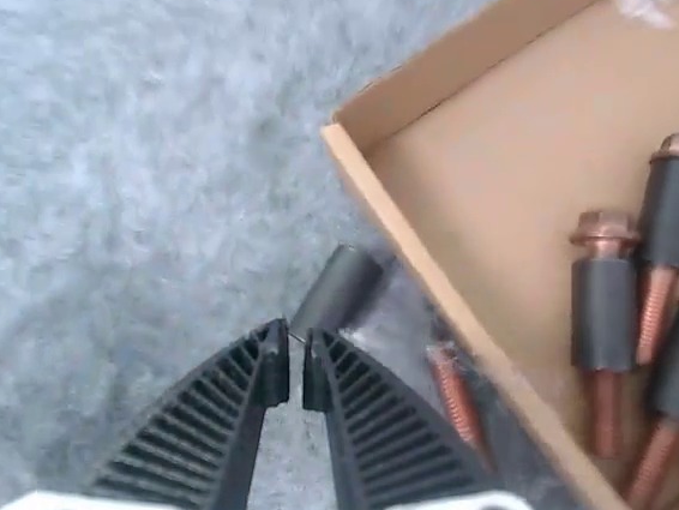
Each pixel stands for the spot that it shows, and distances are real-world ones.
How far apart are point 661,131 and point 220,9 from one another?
0.172 m

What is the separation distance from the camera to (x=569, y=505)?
6.52 inches

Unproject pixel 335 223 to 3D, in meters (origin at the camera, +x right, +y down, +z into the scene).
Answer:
(-0.001, -0.011, 0.192)

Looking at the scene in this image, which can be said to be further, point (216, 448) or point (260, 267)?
point (260, 267)

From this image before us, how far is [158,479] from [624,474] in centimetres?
14.5

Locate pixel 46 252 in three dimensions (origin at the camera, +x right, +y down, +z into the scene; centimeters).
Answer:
(-10.7, -0.1, 19.8)

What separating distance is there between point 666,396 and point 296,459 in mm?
113

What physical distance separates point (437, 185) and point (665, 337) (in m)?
0.086

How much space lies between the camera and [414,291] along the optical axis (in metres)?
0.184

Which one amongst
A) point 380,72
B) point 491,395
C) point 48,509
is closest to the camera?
point 48,509

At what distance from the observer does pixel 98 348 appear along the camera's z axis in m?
0.189

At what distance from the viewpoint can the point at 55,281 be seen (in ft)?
0.642

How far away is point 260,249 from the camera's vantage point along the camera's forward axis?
7.57 inches

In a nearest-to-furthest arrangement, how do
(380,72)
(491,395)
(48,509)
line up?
1. (48,509)
2. (491,395)
3. (380,72)

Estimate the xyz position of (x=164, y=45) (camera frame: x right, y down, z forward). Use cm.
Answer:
(-6.9, -8.4, 21.5)

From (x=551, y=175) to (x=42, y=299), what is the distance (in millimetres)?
186

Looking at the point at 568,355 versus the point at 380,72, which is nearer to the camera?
the point at 568,355

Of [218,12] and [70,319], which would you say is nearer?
[70,319]

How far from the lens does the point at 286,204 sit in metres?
0.195

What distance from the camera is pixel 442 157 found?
193 mm

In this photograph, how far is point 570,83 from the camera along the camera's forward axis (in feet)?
0.640

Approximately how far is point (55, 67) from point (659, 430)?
0.818 ft

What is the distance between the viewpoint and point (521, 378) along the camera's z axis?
13.7 centimetres
